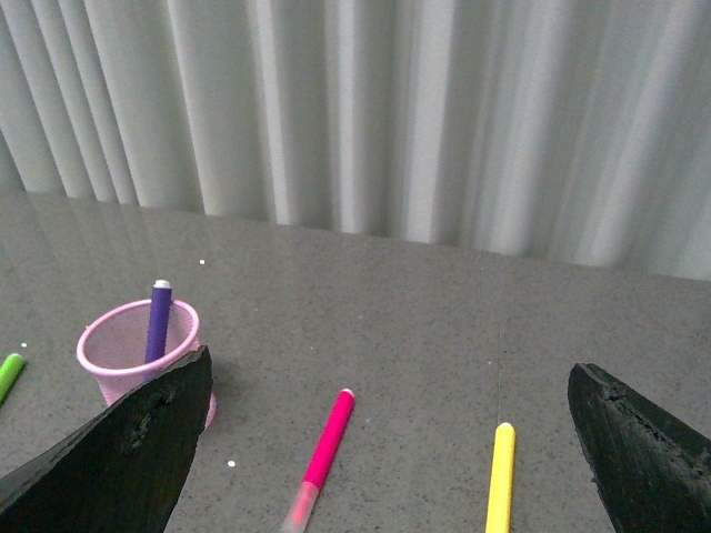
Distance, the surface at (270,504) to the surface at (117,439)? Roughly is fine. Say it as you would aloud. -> Twenty-nine centimetres
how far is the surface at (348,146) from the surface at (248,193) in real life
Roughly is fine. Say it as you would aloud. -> Twenty-one centimetres
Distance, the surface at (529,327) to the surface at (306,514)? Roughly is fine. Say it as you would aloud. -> Thirty-two centimetres
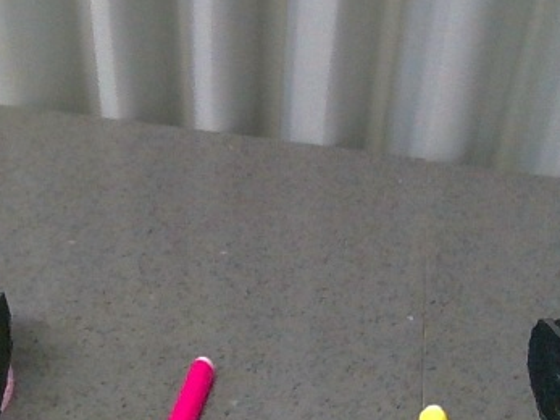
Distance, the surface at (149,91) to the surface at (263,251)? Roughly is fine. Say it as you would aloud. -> Twenty-nine centimetres
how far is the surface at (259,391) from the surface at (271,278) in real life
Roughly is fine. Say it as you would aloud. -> Eleven centimetres
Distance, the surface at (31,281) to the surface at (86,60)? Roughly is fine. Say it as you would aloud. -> Thirty-four centimetres
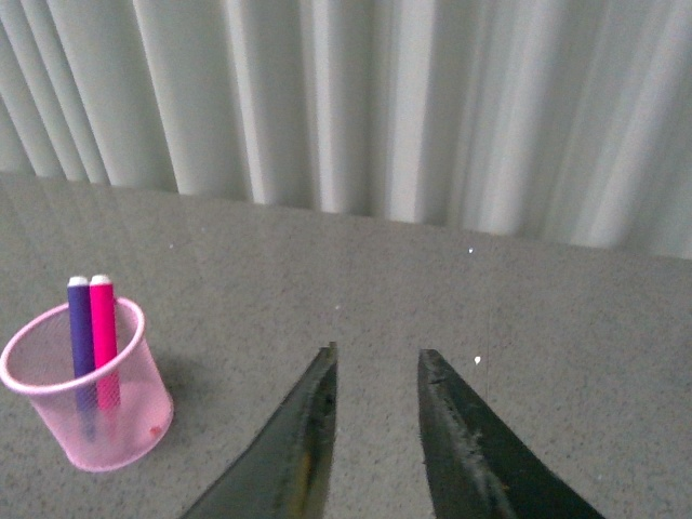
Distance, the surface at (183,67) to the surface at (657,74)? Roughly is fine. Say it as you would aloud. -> Fifty-seven centimetres
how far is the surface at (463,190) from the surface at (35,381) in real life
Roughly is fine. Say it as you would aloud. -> Fifty-one centimetres
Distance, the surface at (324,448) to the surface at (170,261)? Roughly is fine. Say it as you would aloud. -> Fifty-two centimetres
